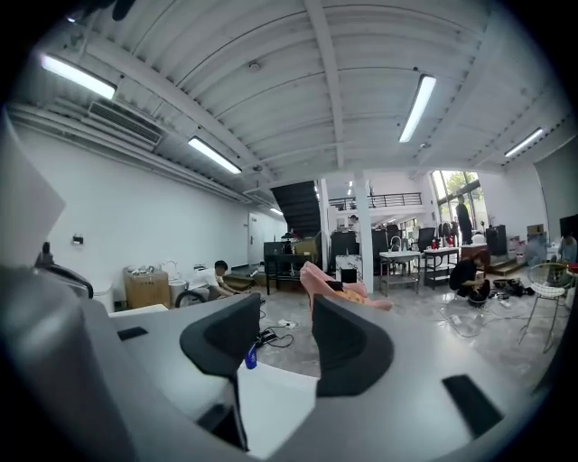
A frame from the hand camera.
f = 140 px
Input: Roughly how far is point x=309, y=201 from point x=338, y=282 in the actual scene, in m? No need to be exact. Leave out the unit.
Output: 3.37
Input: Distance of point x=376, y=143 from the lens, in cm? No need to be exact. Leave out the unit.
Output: 216
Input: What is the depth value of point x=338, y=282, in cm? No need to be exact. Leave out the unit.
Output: 104
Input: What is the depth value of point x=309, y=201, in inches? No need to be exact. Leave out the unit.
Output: 163
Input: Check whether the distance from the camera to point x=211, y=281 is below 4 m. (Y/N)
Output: Y.
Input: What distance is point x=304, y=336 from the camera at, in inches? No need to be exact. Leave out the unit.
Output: 51
